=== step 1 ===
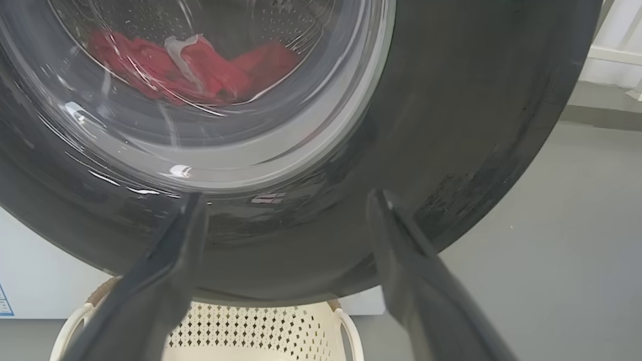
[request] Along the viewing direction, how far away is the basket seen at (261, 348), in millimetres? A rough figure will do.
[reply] 593
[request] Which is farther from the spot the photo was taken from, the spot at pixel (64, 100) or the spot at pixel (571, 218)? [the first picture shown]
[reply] spot at pixel (571, 218)
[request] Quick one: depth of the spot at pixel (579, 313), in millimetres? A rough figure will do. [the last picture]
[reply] 793
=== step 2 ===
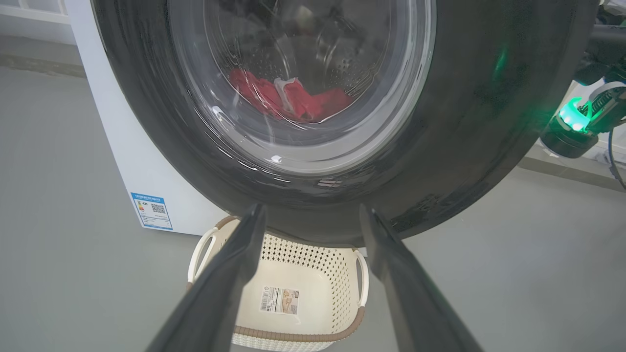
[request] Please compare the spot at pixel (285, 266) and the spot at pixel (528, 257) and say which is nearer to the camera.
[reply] spot at pixel (285, 266)
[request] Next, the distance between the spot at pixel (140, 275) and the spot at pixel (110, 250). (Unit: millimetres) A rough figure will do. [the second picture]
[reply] 103
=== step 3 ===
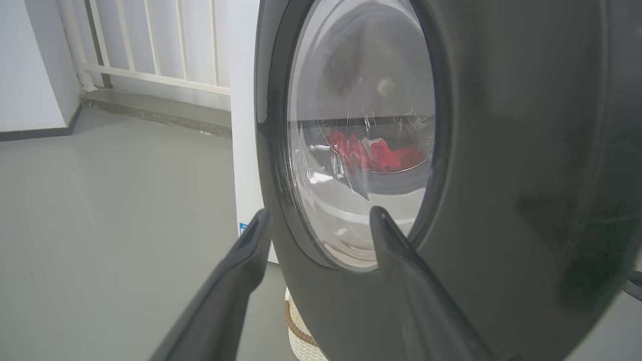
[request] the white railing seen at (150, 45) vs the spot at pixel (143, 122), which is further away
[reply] spot at pixel (143, 122)
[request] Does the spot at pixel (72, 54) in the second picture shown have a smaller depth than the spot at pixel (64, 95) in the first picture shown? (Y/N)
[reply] N.
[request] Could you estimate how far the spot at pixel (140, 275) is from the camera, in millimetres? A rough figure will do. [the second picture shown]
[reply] 513
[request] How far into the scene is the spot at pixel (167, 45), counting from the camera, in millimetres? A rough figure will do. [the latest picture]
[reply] 1133
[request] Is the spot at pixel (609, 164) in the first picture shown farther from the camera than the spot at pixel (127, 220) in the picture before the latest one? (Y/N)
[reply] Y.
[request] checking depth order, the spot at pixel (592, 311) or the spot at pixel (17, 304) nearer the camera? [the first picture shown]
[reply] spot at pixel (17, 304)
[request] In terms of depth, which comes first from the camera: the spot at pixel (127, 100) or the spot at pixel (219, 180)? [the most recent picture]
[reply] spot at pixel (219, 180)
